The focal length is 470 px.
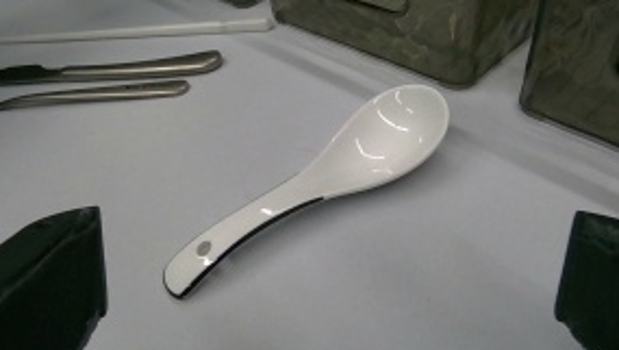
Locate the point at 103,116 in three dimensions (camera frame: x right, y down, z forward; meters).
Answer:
(-0.120, -0.034, 0.268)

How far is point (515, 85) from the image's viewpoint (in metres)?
0.23

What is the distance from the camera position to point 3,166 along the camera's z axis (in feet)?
0.81

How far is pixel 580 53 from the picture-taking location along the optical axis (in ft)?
0.62

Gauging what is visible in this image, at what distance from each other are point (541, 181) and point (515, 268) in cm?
4.4

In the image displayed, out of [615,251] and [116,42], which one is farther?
[116,42]

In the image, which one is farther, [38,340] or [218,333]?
[218,333]

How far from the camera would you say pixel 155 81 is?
0.29 meters

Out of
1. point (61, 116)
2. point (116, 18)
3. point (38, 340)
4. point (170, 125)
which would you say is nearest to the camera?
point (38, 340)

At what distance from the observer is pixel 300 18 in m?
0.30

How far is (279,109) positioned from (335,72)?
4.1 cm

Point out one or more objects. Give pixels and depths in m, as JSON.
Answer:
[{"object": "spoon", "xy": [333, 170], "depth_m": 0.201}]

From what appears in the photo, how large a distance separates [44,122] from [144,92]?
63 mm

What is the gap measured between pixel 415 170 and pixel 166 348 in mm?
121

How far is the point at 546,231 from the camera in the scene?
0.17 m

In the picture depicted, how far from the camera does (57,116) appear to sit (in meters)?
0.28

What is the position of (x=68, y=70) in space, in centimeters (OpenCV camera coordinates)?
(-16.0, -6.9, 30.4)

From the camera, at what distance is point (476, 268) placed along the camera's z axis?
166 millimetres
